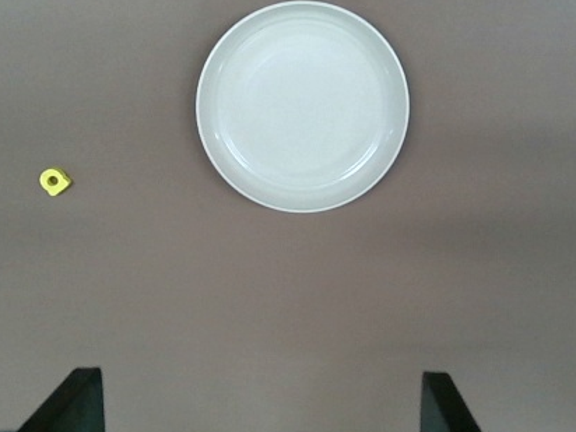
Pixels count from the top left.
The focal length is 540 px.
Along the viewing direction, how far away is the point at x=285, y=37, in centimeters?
49.2 centimeters
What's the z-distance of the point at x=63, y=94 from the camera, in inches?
20.6 inches
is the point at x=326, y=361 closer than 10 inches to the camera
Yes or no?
no
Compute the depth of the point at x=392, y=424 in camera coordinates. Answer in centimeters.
65.0 centimeters
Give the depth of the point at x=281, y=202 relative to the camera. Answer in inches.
21.2 inches
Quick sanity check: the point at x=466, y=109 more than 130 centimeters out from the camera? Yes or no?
no
